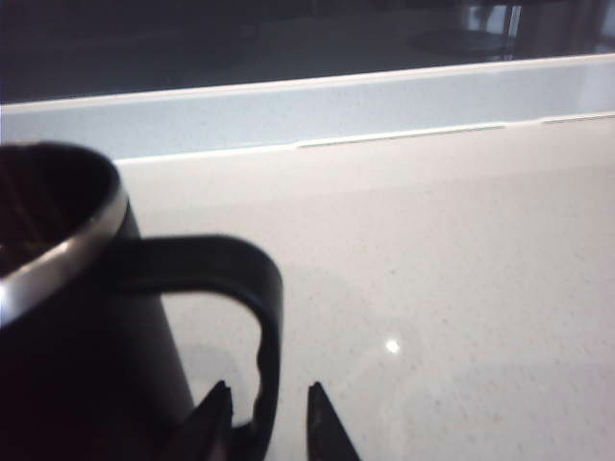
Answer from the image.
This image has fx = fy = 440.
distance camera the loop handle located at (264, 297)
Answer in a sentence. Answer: The loop handle located at (264, 297) has a depth from the camera of 0.081 m.
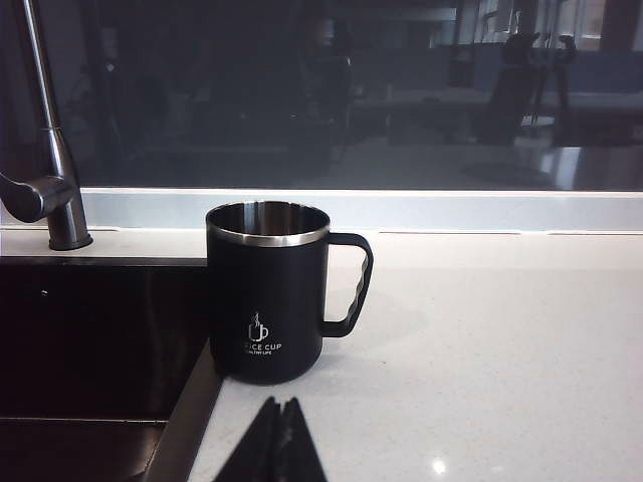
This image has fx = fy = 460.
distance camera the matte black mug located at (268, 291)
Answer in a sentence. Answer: The matte black mug located at (268, 291) has a depth from the camera of 0.282 m.
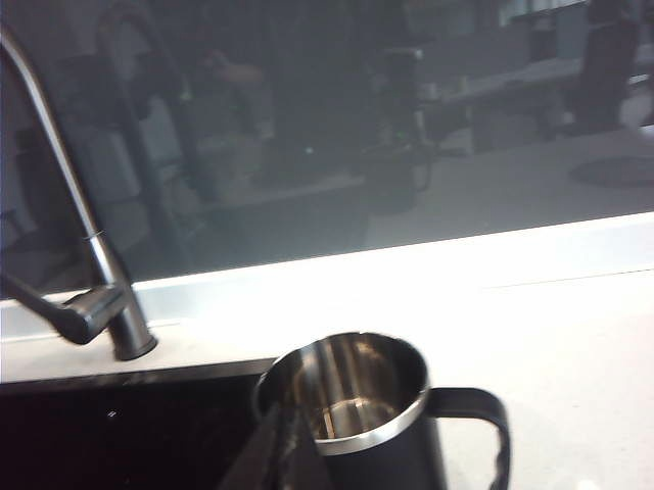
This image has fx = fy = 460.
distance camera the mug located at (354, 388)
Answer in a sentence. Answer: The mug located at (354, 388) has a depth from the camera of 0.261 m.
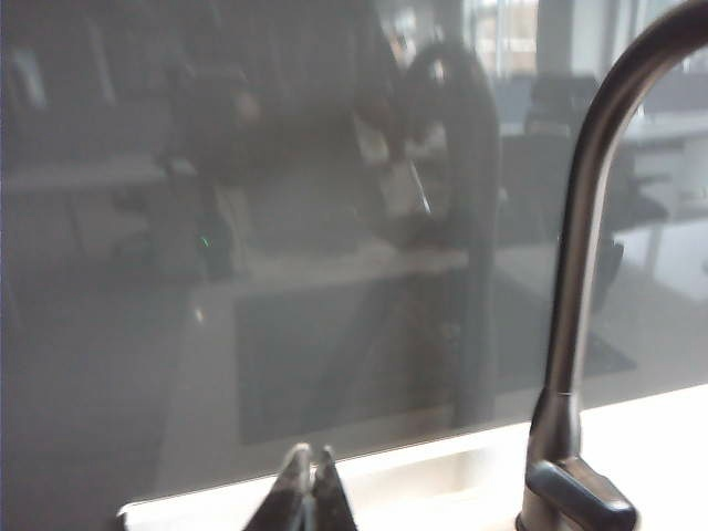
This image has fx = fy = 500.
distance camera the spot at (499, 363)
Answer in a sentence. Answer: The spot at (499, 363) has a depth from the camera of 0.445 m.
